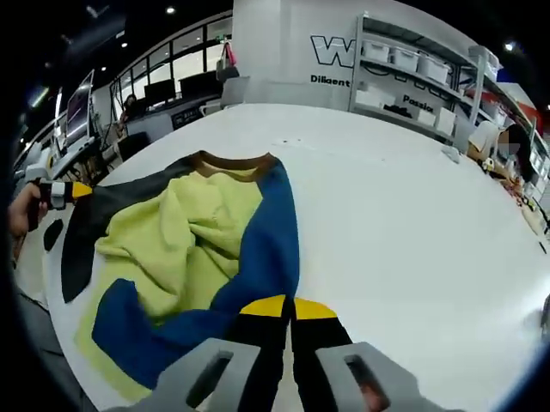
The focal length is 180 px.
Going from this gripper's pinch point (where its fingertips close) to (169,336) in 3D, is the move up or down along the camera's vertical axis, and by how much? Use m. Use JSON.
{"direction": "down", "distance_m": 0.031}

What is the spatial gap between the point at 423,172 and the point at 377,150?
129mm

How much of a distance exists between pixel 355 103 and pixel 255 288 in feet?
6.448

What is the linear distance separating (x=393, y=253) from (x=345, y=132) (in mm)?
424

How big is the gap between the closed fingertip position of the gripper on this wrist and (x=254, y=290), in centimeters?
3.4

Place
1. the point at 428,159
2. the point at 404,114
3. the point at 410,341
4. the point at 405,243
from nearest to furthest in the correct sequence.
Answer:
the point at 410,341 < the point at 405,243 < the point at 428,159 < the point at 404,114

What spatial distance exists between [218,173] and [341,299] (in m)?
0.216

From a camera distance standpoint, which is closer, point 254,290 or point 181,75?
point 254,290

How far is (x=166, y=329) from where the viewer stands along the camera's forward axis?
9.2 centimetres

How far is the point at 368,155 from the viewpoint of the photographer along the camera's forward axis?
0.363m

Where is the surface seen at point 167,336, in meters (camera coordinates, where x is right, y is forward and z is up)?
(-0.084, 0.086, -0.088)

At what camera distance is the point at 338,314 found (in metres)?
0.129

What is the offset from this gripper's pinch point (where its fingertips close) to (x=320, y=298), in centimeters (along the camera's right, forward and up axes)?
(1.8, 1.3, -1.6)

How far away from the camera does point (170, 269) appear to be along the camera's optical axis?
0.386ft

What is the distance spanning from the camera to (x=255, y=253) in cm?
13.9

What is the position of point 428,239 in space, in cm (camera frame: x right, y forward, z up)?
(19.1, 18.5, -3.4)

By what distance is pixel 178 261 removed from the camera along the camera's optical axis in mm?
123

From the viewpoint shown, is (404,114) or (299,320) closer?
(299,320)

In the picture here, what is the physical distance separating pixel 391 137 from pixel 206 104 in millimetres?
2189

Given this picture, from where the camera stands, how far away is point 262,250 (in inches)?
5.50

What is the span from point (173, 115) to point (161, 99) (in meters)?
0.881

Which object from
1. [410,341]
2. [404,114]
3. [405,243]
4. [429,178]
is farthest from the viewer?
[404,114]

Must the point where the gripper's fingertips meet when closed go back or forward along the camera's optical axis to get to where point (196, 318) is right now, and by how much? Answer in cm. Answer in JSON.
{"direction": "back", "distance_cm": 2.5}

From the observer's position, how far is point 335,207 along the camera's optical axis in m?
0.229

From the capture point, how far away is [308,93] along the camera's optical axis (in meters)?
0.869

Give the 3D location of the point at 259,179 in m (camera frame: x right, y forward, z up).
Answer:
(-0.036, 0.246, 0.048)

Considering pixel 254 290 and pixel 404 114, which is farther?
pixel 404 114
